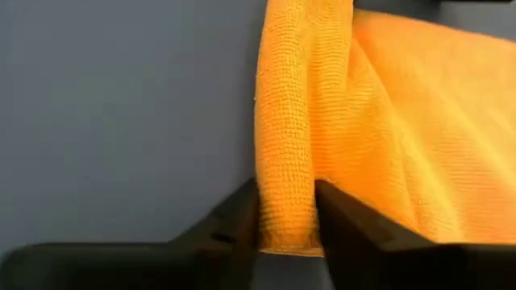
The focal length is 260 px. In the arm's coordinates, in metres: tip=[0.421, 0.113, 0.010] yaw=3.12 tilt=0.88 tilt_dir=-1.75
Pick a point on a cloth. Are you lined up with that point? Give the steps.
Cloth: at (385, 105)
Going straight down, the gripper lands at: (284, 190)
Gap right in the picture ≈ 0.047 m
Gap up in the picture ≈ 0.040 m
Picture right, in the arm's axes = (cos(yaw), sin(yaw)) = (cos(3.12), sin(3.12)) = (-1.000, 0.022)
Picture up, in the arm's axes = (-sin(yaw), cos(yaw)) = (-0.022, -1.000)
Move = gap right × picture right + gap up × picture up = 0.047 × (-1.000, 0.022) + 0.040 × (-0.022, -1.000) = (-0.048, -0.039) m
Goal = tip + move = (0.421, 0.113) + (-0.048, -0.039) = (0.373, 0.074) m
Length of the move = √((-0.048)² + (-0.039)²) = 0.062 m
Lined up (within 0.02 m)? 0.062 ≥ 0.02, so no
